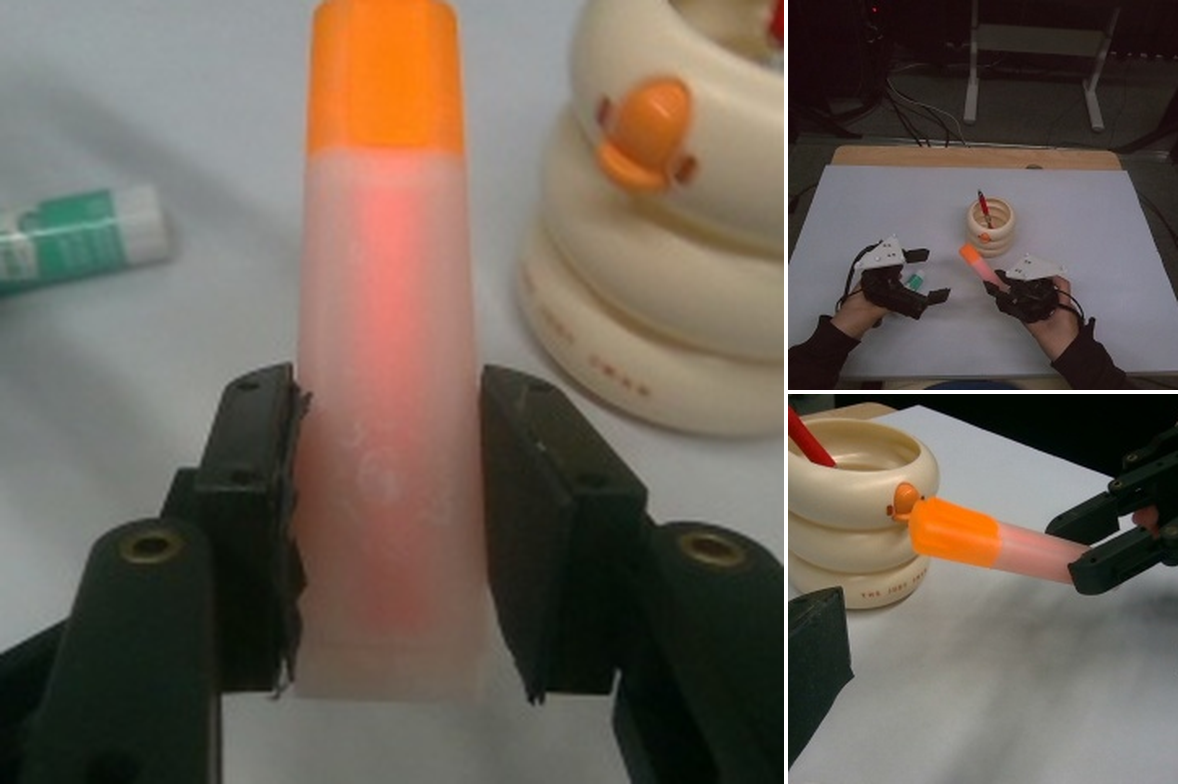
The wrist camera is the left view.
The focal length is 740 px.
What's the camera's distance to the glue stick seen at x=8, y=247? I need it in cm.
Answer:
21.4 centimeters
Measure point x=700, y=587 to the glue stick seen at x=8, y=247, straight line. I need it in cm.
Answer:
21.4 centimeters
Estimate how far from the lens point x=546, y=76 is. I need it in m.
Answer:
0.317 meters
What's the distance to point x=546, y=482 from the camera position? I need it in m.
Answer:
0.076 meters
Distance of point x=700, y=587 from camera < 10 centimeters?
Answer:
yes
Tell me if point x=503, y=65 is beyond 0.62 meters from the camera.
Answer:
no
